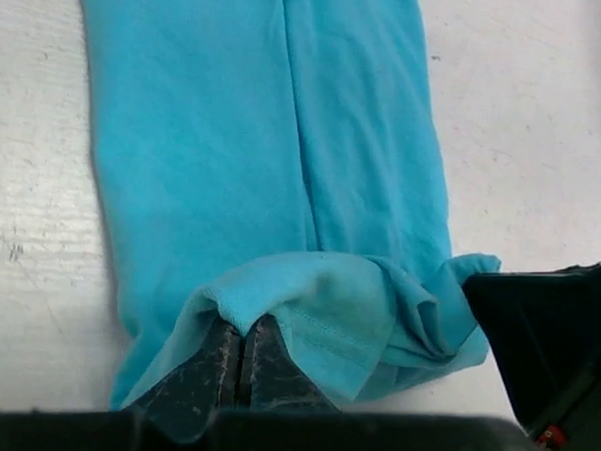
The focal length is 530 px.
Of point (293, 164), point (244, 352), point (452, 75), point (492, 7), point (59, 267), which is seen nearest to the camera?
point (244, 352)

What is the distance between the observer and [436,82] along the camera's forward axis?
0.341 meters

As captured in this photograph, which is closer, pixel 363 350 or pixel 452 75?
pixel 363 350

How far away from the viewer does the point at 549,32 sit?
16.54 inches

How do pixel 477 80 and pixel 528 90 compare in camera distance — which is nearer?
pixel 477 80

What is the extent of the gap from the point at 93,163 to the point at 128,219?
0.091 ft

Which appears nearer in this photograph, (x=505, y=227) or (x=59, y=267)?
(x=59, y=267)

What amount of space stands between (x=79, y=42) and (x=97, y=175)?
0.187 ft

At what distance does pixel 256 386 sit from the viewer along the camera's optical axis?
0.290 feet

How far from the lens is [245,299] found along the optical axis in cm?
13.6

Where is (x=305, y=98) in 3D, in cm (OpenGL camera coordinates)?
(0.2, 6.3, -26.8)

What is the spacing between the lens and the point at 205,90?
9.48 inches

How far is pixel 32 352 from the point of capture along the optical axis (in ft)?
0.625

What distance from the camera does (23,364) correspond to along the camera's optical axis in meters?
0.188

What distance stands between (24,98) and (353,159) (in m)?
0.156

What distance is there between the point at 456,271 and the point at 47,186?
186 mm

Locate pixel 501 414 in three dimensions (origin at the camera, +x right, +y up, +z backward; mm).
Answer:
(130, -122, -335)

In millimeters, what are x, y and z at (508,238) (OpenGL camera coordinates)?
(140, -9, -361)

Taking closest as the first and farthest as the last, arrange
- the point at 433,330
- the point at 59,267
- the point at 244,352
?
the point at 244,352
the point at 59,267
the point at 433,330

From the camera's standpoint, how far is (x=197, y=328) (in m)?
0.137

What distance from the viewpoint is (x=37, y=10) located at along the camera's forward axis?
8.34 inches

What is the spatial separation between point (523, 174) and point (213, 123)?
0.239 metres

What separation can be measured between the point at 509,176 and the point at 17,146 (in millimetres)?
305
